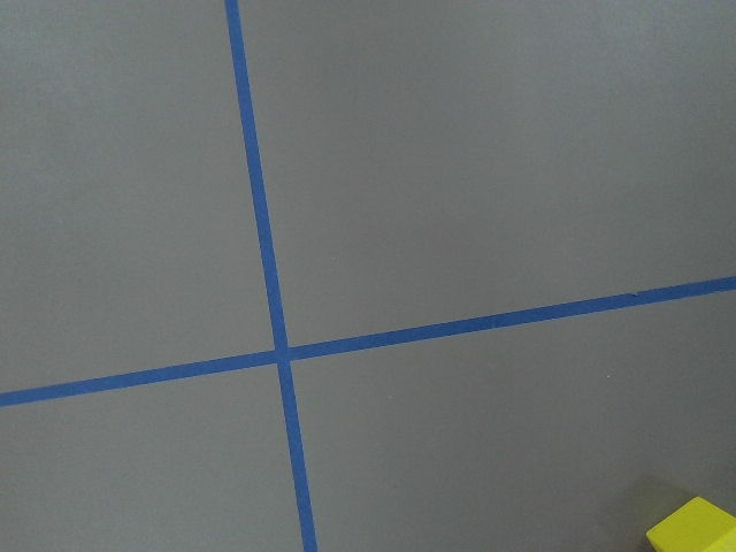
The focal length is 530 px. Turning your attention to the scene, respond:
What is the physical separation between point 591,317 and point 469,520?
17.5 cm

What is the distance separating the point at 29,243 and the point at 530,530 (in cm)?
43.3

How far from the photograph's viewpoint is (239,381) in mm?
399

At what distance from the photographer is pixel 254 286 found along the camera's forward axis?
1.320ft

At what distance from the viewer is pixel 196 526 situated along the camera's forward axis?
393mm

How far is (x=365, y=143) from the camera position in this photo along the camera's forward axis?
1.337 ft

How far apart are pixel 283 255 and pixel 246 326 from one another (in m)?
0.06

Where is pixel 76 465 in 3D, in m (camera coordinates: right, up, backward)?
(-0.217, -0.139, -0.396)

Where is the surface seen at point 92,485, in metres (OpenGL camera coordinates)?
(-0.204, -0.154, -0.395)

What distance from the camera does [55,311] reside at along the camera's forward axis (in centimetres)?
40.2

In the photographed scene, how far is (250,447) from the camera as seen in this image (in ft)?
1.30

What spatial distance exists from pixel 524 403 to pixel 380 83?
0.27 metres

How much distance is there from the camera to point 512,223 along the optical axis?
404mm

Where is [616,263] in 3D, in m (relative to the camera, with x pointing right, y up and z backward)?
(0.187, 0.011, -0.402)

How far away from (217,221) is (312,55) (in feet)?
0.48

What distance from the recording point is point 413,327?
1.314ft

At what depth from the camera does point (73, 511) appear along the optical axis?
15.52 inches

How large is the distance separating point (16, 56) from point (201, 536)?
393mm
